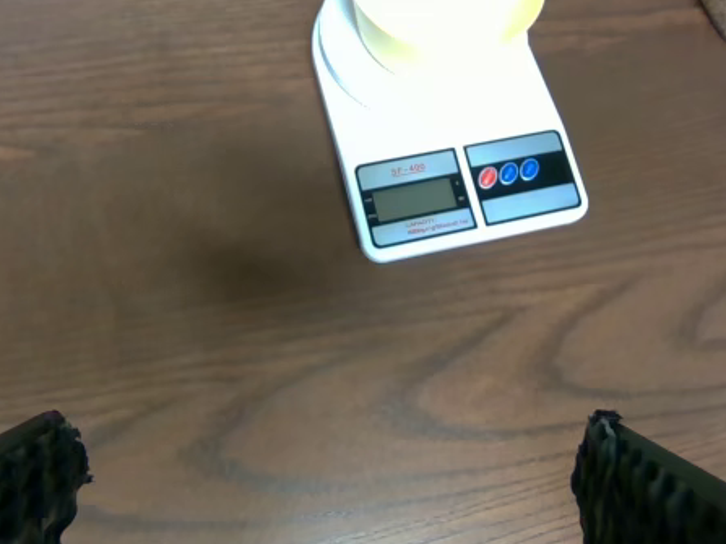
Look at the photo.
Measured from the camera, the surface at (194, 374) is 12.0 in away.
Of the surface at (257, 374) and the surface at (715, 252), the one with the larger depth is the surface at (715, 252).
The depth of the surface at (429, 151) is 13.5 in.
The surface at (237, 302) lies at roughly 12.6 in from the camera.
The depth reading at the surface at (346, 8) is 13.8 in.
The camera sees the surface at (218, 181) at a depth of 13.6 in.
